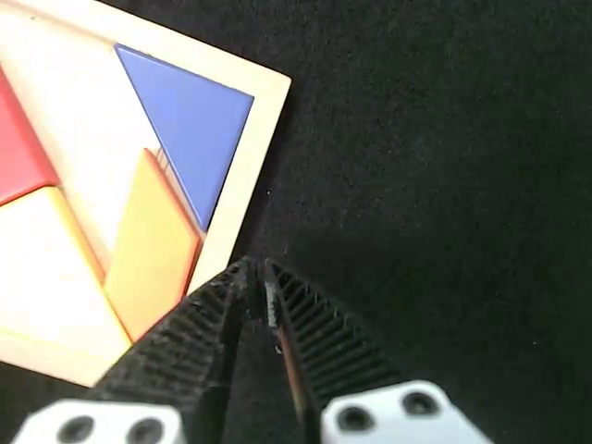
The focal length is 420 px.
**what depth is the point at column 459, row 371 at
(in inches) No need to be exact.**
6 in.

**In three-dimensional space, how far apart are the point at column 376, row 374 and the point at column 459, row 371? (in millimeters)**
88 mm.

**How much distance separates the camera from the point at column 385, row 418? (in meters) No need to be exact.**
0.07 m.

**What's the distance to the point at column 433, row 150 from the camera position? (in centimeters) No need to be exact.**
15 cm.

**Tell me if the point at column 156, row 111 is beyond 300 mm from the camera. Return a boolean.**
False

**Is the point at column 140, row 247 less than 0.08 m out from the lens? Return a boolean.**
False

